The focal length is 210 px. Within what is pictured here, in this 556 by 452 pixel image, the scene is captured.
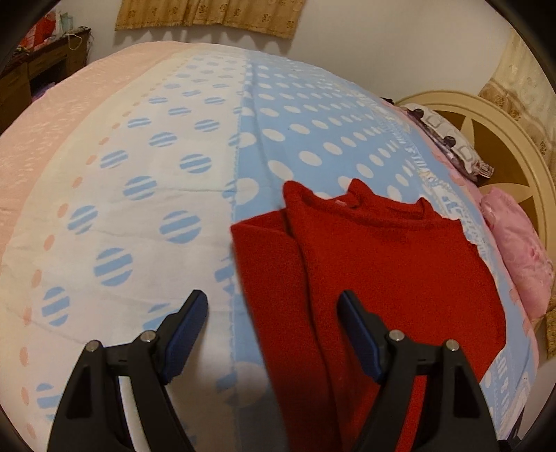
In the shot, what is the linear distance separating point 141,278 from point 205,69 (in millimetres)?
464

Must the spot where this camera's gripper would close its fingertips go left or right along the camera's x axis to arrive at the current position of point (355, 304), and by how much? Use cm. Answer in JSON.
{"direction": "right", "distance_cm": 4.2}

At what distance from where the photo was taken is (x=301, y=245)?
12.9 centimetres

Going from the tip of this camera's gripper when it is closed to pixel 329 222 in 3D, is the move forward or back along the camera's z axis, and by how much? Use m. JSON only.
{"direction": "forward", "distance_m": 0.036}

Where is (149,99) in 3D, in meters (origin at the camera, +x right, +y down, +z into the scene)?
(-0.181, -0.205, 0.227)

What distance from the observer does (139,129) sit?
18.7 cm

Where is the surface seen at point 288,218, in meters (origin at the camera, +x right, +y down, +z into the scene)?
(0.011, -0.013, 0.146)

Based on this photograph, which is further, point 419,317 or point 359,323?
point 419,317

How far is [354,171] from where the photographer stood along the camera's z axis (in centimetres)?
26.0

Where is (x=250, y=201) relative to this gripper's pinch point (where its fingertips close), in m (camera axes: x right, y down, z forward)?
(-0.018, -0.065, 0.043)

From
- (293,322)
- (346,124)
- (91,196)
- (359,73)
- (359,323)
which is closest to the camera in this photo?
(359,323)

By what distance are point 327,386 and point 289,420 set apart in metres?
0.030

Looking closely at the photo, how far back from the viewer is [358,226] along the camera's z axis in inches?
7.04

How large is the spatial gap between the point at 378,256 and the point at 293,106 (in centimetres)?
30.2

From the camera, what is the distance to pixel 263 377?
107 mm

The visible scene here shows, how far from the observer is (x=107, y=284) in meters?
0.105

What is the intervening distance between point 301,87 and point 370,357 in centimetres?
55.4

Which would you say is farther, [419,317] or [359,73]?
[359,73]

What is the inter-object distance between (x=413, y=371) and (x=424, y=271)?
176mm

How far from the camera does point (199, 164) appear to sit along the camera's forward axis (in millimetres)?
182

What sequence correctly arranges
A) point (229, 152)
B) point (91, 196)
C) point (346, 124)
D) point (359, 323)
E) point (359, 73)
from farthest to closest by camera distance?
1. point (359, 73)
2. point (346, 124)
3. point (229, 152)
4. point (91, 196)
5. point (359, 323)

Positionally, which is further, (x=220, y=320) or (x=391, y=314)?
(x=391, y=314)

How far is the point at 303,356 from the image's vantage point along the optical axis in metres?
0.098

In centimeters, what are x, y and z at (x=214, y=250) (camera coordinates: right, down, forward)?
(-4.0, 0.9, 14.4)

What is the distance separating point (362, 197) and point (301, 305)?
0.499 ft

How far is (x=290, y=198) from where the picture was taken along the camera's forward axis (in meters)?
0.152

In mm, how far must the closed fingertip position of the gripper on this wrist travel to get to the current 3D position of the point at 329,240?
60
